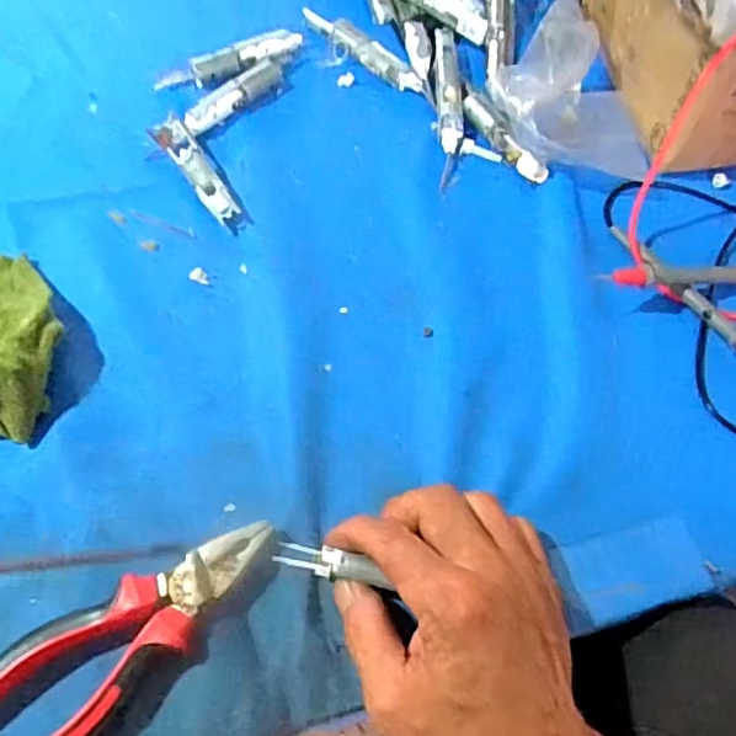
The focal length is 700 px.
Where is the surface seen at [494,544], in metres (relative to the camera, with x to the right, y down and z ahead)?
(0.058, 0.082, 0.324)

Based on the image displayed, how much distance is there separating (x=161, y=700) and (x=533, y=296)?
0.309 meters

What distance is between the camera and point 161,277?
446 mm

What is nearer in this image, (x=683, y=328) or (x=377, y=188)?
(x=683, y=328)

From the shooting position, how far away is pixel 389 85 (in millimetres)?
536

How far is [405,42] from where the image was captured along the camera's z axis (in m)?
0.548

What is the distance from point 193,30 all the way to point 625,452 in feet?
1.528

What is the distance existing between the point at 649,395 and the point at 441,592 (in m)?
0.193

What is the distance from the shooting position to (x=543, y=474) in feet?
1.261

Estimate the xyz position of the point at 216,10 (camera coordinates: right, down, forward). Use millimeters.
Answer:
(-126, -296, 583)

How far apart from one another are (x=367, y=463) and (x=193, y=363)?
4.71 inches

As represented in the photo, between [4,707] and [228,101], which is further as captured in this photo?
[228,101]

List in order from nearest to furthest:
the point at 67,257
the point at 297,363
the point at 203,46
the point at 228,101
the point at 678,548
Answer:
the point at 678,548 < the point at 297,363 < the point at 67,257 < the point at 228,101 < the point at 203,46

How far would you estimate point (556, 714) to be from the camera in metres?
0.293

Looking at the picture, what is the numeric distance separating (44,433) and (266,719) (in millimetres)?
194

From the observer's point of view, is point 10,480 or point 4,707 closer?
point 4,707

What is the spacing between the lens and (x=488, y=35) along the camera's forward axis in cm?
54.8

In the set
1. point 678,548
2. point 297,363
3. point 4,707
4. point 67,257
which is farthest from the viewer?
point 67,257

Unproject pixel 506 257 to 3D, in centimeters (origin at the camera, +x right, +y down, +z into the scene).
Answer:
(9.1, -7.2, 46.2)

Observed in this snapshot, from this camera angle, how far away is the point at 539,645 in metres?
0.303

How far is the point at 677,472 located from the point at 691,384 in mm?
58

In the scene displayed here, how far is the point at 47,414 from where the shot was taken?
39.4 cm

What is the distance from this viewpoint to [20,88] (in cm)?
53.2
